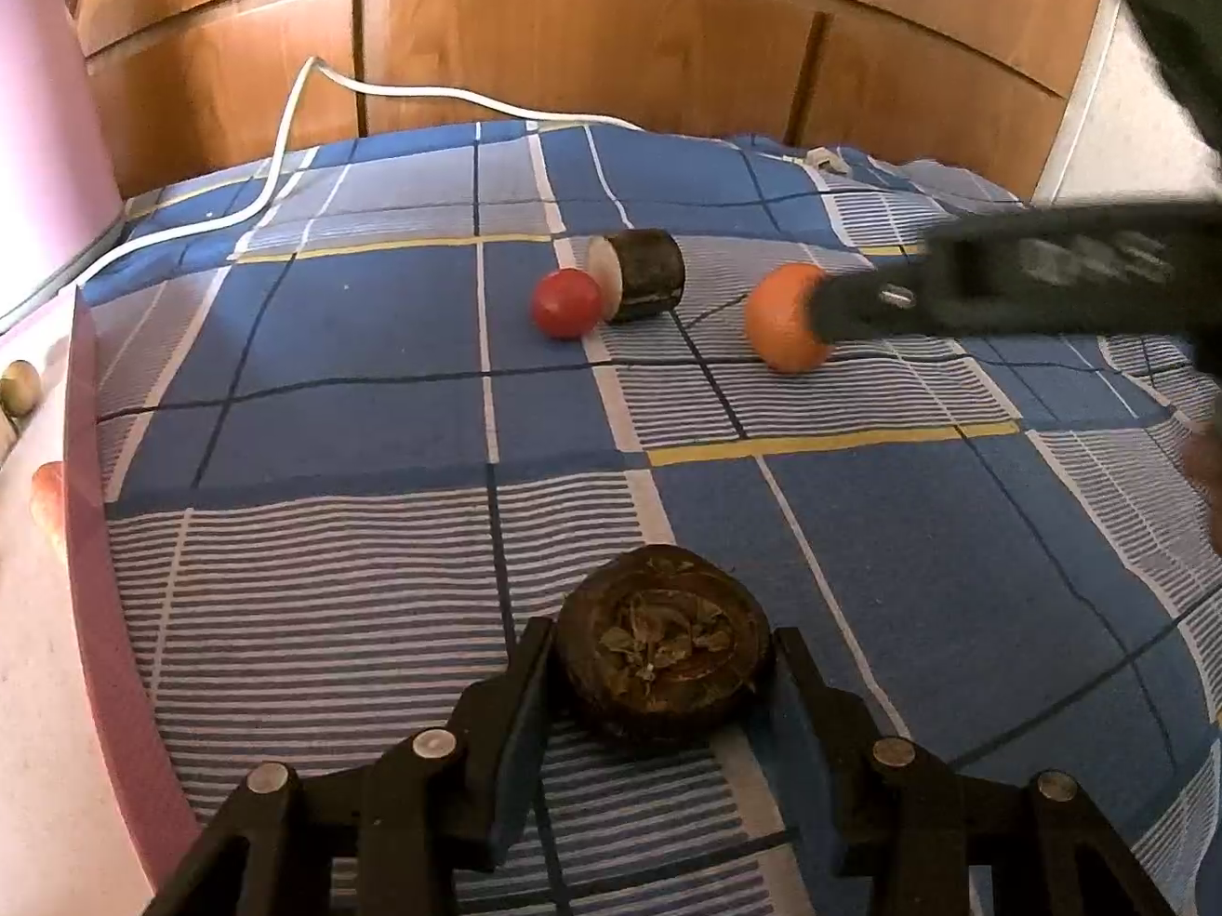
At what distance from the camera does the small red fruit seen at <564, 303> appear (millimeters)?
About 189 millimeters.
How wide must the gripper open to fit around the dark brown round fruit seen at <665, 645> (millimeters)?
About 39 millimeters.
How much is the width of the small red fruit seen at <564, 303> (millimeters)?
About 26 millimeters.
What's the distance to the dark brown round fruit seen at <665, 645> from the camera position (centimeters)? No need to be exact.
About 10 centimeters.
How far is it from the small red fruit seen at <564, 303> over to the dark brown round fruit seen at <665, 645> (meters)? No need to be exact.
About 0.13 meters.
